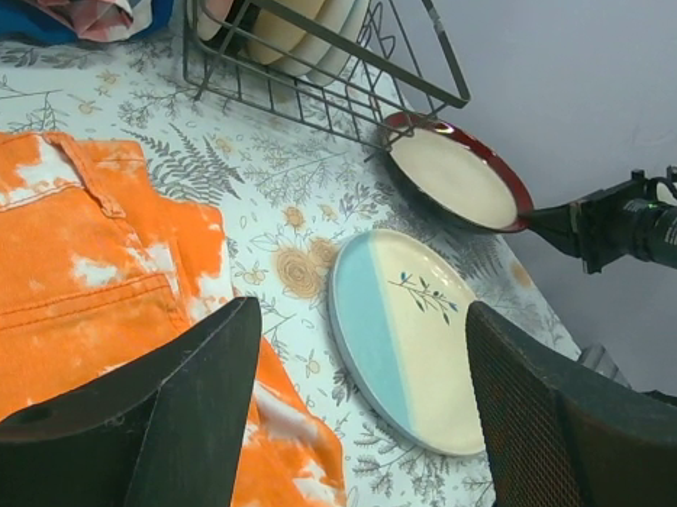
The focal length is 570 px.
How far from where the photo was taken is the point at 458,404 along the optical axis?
473mm

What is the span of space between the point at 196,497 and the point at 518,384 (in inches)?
2.34

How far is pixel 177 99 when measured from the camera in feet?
1.498

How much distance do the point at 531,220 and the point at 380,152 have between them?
181mm

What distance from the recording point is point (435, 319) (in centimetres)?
51.4

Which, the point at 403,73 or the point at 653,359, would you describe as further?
the point at 653,359

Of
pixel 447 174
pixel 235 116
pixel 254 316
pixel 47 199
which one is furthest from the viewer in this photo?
pixel 447 174

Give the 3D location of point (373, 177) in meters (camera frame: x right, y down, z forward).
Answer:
(0.037, -0.079, 0.591)

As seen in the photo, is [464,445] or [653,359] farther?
[653,359]

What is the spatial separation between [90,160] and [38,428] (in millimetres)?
276

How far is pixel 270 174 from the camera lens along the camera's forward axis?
1.583 ft

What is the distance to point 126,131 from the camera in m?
0.404

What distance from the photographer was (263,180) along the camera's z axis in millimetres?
473

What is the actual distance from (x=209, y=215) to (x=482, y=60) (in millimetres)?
499

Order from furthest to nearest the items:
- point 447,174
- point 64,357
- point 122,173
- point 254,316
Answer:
point 447,174 > point 122,173 > point 64,357 > point 254,316

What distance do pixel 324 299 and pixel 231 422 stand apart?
320 mm

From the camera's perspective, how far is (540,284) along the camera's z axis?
0.755 meters

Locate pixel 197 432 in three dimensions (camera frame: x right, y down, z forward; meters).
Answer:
(-0.025, 0.031, 0.101)

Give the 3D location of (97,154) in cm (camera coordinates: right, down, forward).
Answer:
(-14.4, -6.0, 34.5)

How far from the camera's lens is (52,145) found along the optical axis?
0.306m

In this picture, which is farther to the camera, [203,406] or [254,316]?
[254,316]

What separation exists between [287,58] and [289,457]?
0.332 metres

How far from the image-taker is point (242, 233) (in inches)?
16.69
